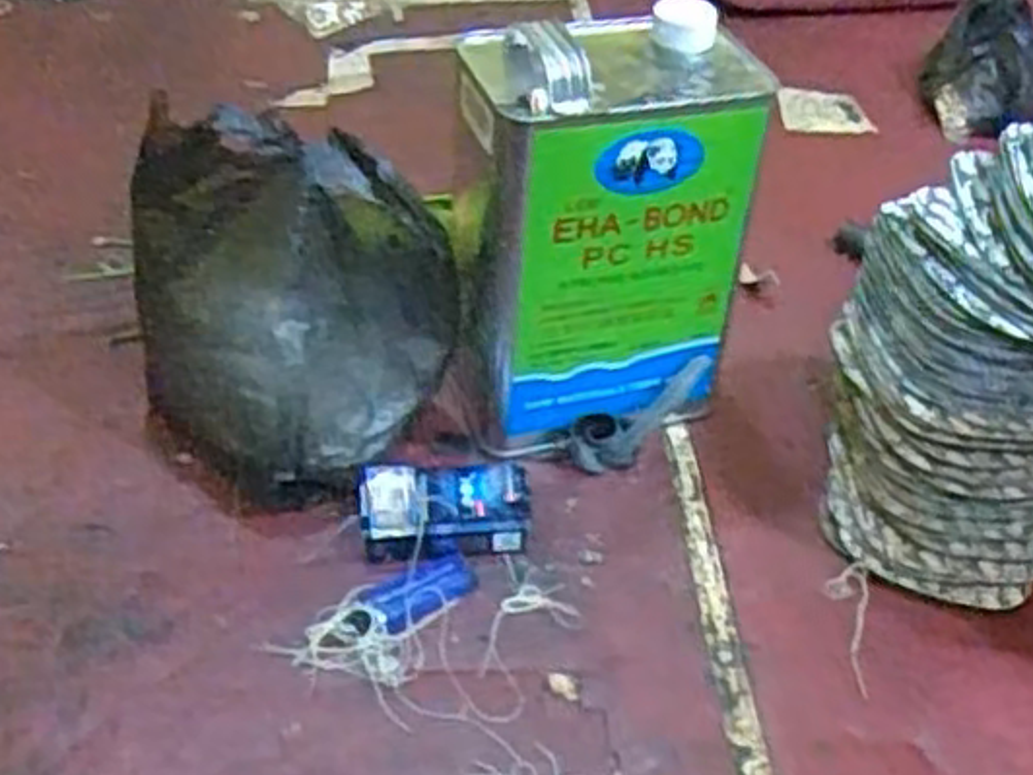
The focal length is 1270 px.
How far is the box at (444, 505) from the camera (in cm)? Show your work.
Endpoints: (358, 514), (531, 506)
Actual size: about 10.1 cm
Apparent size = sqrt((531 - 358)^2 + (514 - 506)^2) = 173 px
Distance from the camera = focal length * actual size / apparent size = 1270 * 10.1 / 173 = 74.1 cm
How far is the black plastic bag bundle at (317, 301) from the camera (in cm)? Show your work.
Endpoints: (273, 112), (273, 508)
Actual size: about 23.3 cm
Apparent size = 508 - 112 = 396 px
Distance from the camera = focal length * actual size / apparent size = 1270 * 23.3 / 396 = 74.7 cm
